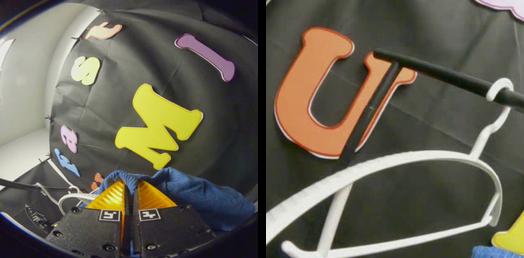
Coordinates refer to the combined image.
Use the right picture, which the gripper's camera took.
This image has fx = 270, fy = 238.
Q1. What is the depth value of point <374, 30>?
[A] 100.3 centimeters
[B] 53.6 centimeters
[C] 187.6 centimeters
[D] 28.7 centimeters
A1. [B]

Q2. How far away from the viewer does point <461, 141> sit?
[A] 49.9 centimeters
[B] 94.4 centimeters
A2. [A]

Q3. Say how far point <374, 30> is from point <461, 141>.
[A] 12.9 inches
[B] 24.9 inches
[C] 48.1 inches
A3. [A]

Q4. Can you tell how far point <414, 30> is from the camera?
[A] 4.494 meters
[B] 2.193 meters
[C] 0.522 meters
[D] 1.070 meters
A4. [C]

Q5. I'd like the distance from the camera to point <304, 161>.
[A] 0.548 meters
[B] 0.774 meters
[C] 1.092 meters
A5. [A]

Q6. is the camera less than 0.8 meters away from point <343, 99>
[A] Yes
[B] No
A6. [A]

